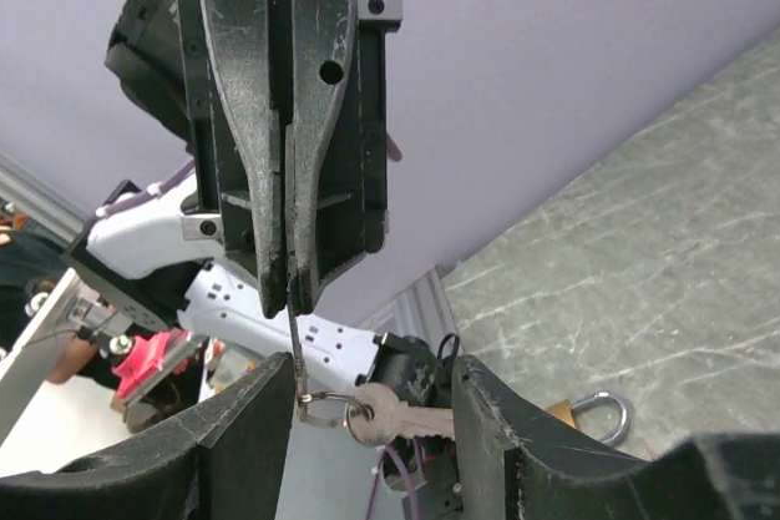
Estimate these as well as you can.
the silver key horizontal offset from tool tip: 12 millimetres to the right
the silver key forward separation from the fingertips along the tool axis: 162 millimetres
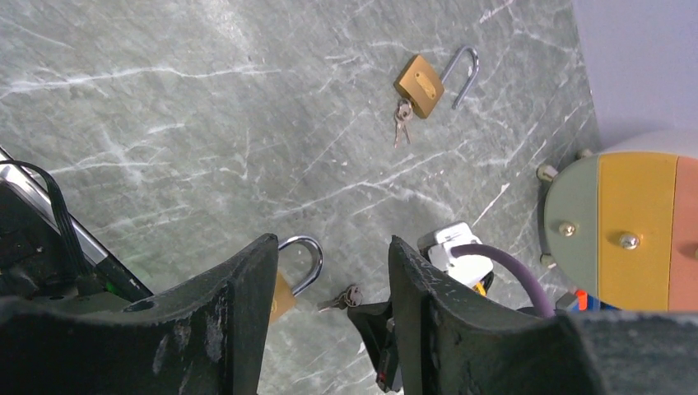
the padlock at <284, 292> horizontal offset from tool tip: 55 millimetres to the left
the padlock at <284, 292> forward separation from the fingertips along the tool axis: 64 millimetres
